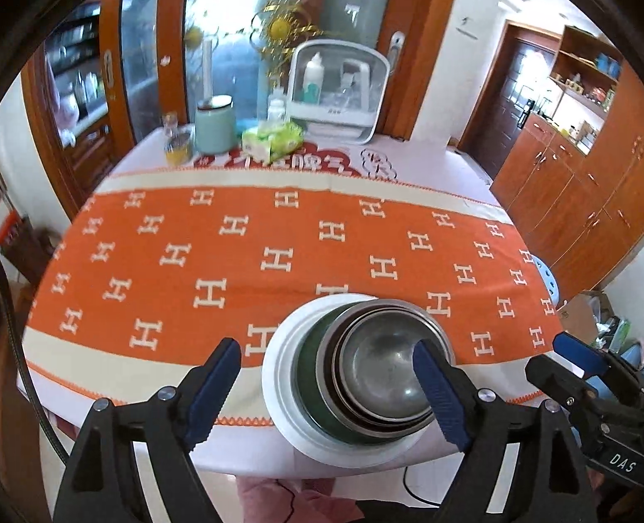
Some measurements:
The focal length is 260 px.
closest between the point at (x=399, y=304) and the point at (x=341, y=305) = point at (x=399, y=304)
the point at (x=436, y=371)/the point at (x=136, y=352) farther from lens = point at (x=136, y=352)
sensor-to-point at (x=478, y=358) distance (cm) = 33.0
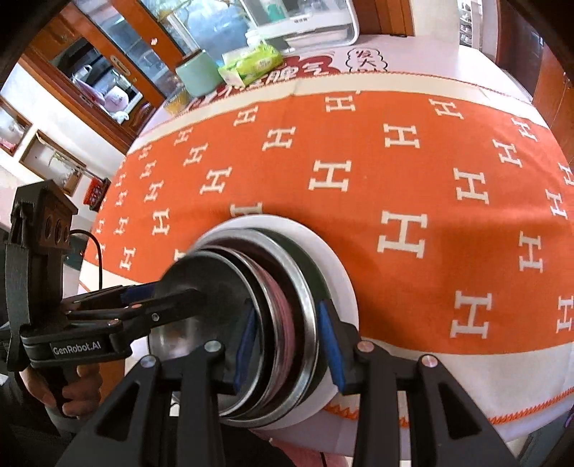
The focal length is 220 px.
sensor-to-point at (x=179, y=269) distance (cm) = 15.0
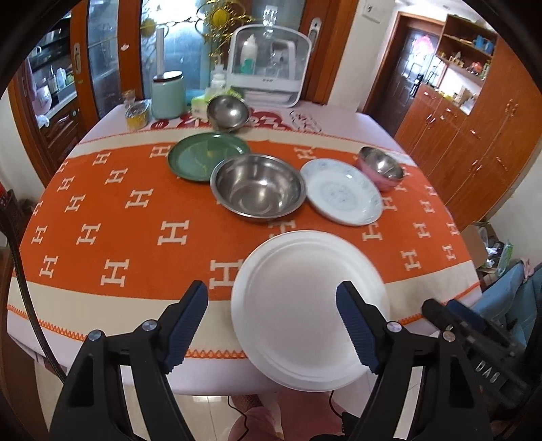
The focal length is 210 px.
sensor-to-point at (x=276, y=96) distance (cm) = 60.9
